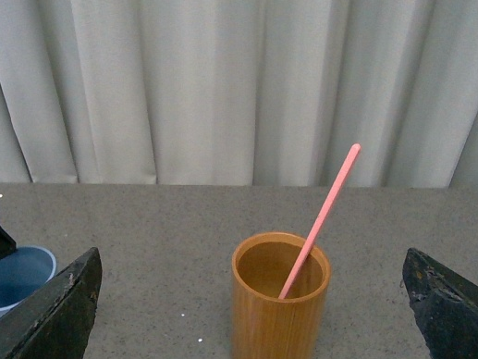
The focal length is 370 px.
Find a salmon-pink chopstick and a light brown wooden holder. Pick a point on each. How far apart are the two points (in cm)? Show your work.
Salmon-pink chopstick: pixel (355, 149), depth ≈ 30.7 cm
Light brown wooden holder: pixel (275, 331), depth ≈ 29.5 cm
Difference across the image ≈ 16.3 cm
Depth difference = 30.7 − 29.5 = 1.2 cm
Total distance = √(difference across the image² + depth difference²) = √(16.3² + 1.2²) = 16.3 cm
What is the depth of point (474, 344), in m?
0.076
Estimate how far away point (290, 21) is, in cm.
54.3
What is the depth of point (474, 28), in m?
0.533
